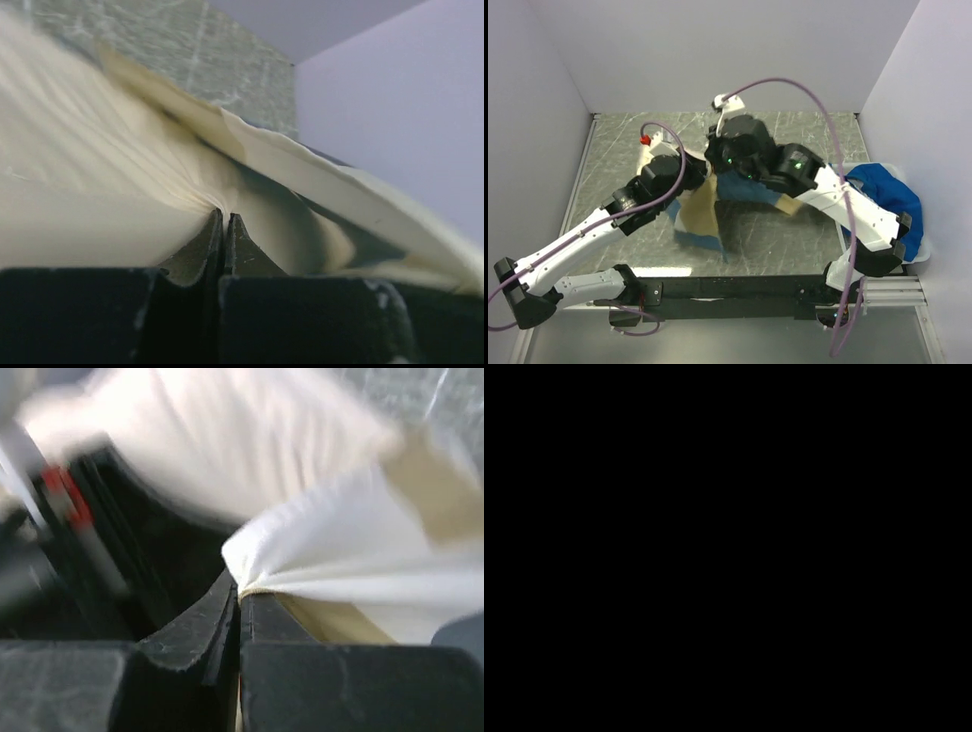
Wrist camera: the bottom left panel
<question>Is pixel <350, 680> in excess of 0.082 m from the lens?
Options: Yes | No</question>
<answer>No</answer>
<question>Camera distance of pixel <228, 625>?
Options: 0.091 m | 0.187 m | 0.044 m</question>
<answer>0.091 m</answer>
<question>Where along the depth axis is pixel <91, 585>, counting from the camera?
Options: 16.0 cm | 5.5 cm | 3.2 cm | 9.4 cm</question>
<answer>16.0 cm</answer>
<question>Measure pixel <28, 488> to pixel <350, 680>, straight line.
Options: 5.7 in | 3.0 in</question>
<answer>5.7 in</answer>
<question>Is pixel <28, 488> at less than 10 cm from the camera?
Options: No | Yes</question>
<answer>No</answer>
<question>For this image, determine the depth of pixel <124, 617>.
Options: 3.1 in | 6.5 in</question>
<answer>6.5 in</answer>
